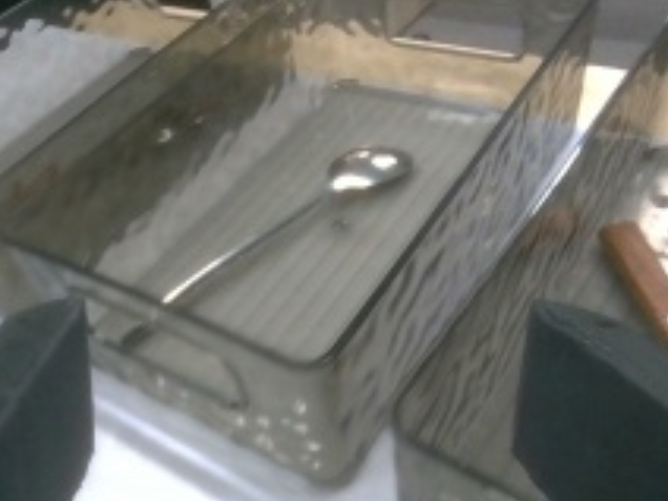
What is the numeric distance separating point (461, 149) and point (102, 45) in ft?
0.940

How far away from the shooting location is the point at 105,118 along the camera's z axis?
330 millimetres

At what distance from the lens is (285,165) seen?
400 mm

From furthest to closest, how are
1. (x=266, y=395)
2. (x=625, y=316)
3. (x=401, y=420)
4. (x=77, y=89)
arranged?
(x=77, y=89) → (x=625, y=316) → (x=266, y=395) → (x=401, y=420)

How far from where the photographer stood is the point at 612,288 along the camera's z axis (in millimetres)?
309

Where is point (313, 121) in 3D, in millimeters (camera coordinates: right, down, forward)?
(-14, -79, 430)

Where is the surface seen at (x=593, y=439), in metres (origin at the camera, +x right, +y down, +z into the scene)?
(0.031, 0.023, 0.086)

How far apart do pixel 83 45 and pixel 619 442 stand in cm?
49.4

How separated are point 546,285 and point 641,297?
0.039 meters

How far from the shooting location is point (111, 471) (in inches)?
10.34

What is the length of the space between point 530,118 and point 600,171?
0.121 ft

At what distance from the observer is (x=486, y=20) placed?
0.390 m

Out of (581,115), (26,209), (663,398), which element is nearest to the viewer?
(663,398)

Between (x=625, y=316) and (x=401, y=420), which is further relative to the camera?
(x=625, y=316)

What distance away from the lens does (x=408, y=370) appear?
0.874ft

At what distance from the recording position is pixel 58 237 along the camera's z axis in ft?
0.934

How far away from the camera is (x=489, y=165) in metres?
0.276

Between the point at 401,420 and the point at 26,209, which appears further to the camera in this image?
the point at 26,209

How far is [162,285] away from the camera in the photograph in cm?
33.7

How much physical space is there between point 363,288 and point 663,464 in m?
0.248

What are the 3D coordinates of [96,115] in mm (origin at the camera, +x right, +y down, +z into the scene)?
(-116, -66, 326)

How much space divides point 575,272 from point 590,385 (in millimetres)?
236

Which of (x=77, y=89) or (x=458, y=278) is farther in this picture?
(x=77, y=89)
